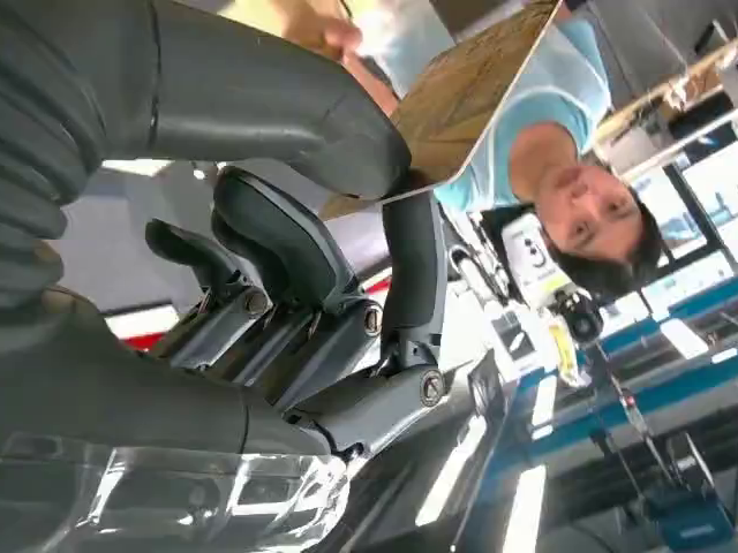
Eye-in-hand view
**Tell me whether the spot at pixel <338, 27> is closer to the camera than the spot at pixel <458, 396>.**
yes

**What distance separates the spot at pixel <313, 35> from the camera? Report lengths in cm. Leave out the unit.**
52

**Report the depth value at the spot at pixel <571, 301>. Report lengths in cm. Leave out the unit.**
207

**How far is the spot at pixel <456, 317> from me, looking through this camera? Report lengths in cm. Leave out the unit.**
728

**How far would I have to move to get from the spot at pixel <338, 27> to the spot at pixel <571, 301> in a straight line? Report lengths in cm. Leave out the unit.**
184

